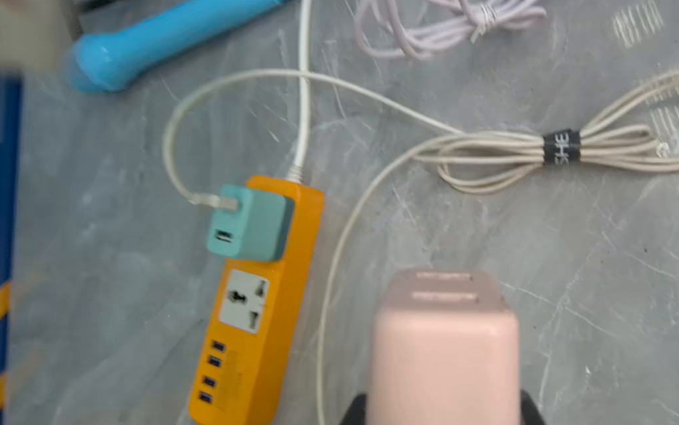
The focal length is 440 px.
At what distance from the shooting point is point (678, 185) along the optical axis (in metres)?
0.22

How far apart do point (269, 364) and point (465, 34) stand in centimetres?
25.1

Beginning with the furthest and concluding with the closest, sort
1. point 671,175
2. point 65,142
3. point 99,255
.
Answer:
point 65,142, point 99,255, point 671,175

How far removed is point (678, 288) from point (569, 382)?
0.08 meters

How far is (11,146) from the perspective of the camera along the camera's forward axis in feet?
1.93

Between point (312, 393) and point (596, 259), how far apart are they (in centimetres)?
21.0

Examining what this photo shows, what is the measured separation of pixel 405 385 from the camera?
7.6 cm

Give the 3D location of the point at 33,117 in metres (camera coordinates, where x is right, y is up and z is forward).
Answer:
(-0.315, 0.101, 0.559)

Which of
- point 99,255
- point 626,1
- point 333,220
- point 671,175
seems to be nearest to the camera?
point 671,175

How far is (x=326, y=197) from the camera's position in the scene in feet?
1.14

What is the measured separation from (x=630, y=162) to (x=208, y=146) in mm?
338

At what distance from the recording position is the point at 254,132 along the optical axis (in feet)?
1.29

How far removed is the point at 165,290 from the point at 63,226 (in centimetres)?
15.1

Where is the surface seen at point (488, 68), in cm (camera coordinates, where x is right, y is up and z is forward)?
(10.4, 9.5, 29.1)

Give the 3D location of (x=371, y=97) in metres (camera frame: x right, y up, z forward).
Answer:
(0.025, 0.083, 0.339)

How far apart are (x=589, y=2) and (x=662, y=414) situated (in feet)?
0.79

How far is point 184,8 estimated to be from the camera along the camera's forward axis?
0.41 metres

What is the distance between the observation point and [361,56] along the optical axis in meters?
0.35

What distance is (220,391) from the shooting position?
0.34 meters

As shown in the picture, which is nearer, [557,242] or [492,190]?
[557,242]

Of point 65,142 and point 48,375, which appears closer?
point 48,375

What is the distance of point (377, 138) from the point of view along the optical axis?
33.2 centimetres

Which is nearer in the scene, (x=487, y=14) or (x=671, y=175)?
(x=671, y=175)
